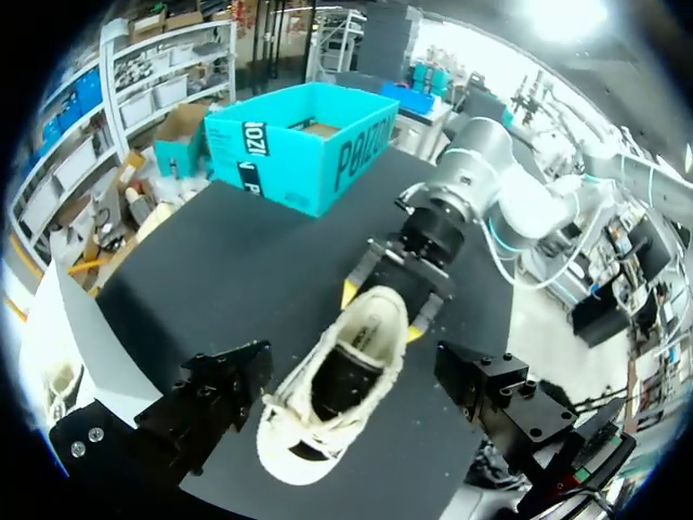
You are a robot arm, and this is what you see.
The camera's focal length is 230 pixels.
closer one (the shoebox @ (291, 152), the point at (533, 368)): the shoebox @ (291, 152)
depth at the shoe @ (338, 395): 19 cm
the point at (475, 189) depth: 25 cm
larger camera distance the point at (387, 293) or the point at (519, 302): the point at (519, 302)
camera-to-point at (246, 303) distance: 29 cm
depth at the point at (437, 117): 117 cm
